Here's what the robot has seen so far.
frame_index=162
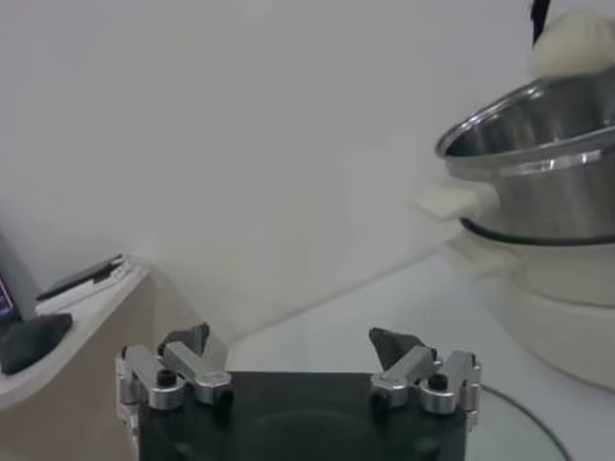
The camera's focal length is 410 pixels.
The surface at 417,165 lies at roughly 67.1 cm from the camera.
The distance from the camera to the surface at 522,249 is 33.3 cm.
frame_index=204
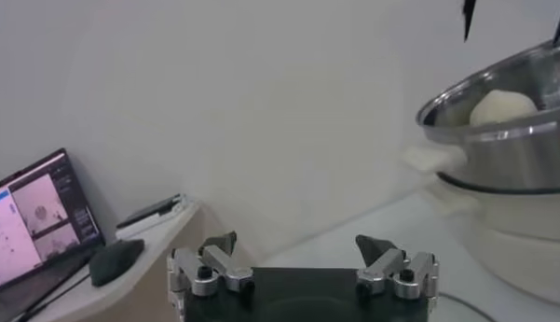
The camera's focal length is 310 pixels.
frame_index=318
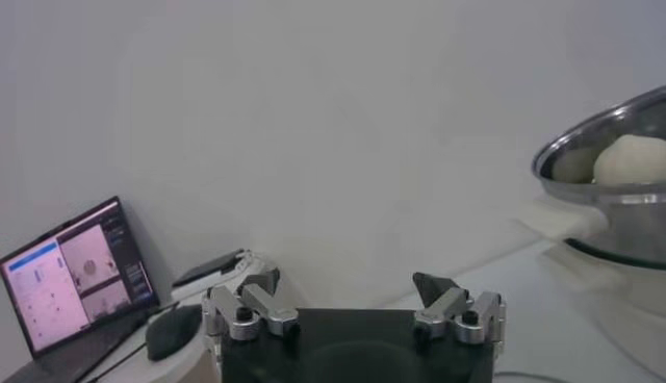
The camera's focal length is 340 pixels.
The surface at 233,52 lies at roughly 64.2 cm from the camera.
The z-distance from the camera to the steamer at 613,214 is 27.5 cm.
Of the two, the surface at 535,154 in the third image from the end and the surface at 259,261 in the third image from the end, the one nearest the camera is the surface at 535,154 in the third image from the end.
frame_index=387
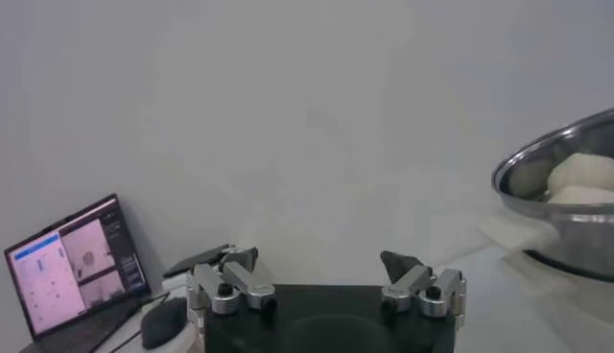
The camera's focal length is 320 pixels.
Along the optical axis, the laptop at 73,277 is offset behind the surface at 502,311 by 28.3 cm.
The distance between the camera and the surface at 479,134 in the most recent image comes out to 61.5 cm.
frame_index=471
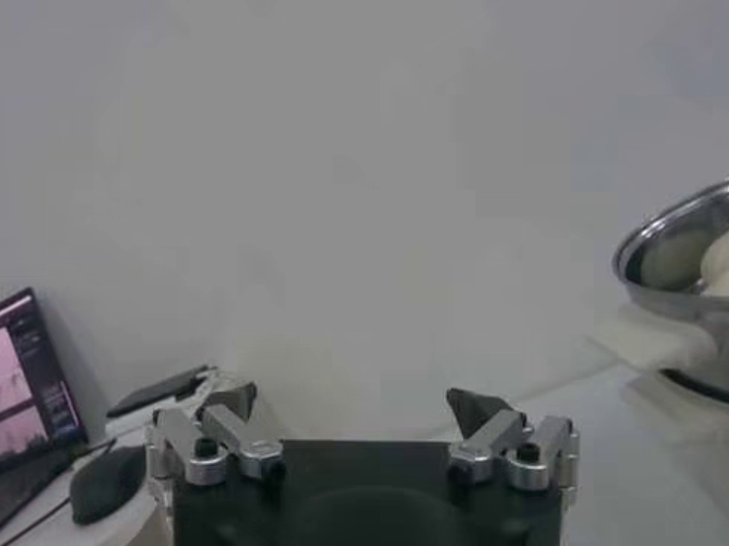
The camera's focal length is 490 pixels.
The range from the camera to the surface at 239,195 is 66.2 cm.
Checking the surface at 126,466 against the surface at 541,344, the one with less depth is the surface at 126,466.
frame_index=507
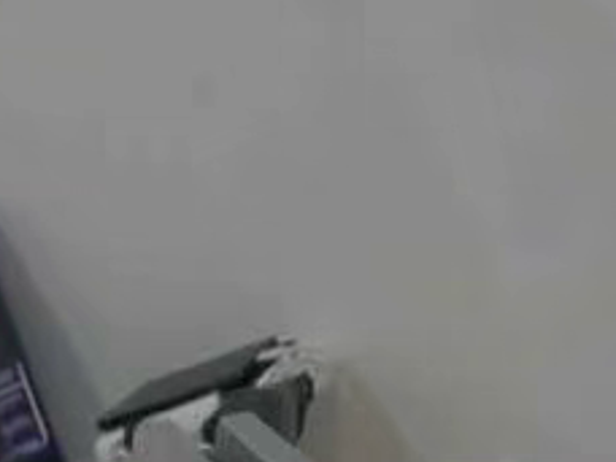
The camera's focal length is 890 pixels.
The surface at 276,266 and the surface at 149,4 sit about 23.1 cm from each other.
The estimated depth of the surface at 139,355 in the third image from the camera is 48.2 cm.
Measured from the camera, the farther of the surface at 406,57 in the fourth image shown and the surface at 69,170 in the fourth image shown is the surface at 69,170 in the fourth image shown.
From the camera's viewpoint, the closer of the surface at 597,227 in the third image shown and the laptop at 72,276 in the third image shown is the surface at 597,227 in the third image shown.
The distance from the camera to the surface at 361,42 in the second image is 61.9 cm.
